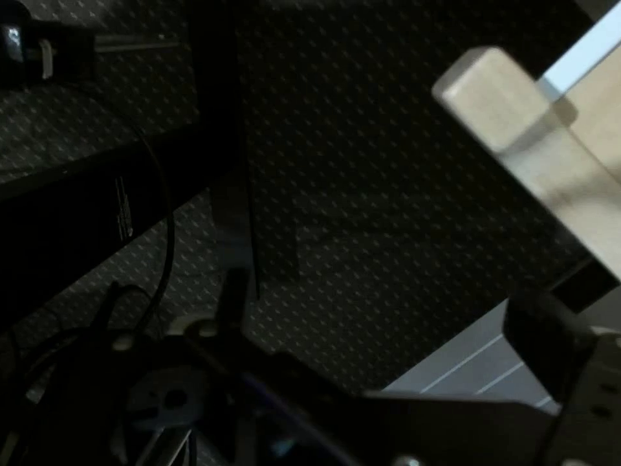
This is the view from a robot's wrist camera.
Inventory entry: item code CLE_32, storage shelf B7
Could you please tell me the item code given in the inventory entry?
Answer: CLE_32
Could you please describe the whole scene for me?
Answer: The camera looks down at a dark floor covering with a pattern of small light flecks, with parts of a black gripper along the bottom edge. Black bars and a thin cable are on the left, while a pale wooden bar juts in from the upper right. Below the wooden bar is a grey surface with light parallel lines, and much of the scene is dimly lit.
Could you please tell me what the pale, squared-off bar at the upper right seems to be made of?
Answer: Light-coloured wood
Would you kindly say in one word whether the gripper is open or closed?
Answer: Open
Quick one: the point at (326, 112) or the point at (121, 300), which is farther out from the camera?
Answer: the point at (121, 300)
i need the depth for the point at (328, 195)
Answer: 92.3 cm
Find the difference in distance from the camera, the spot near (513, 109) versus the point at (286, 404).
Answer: 5.3 cm
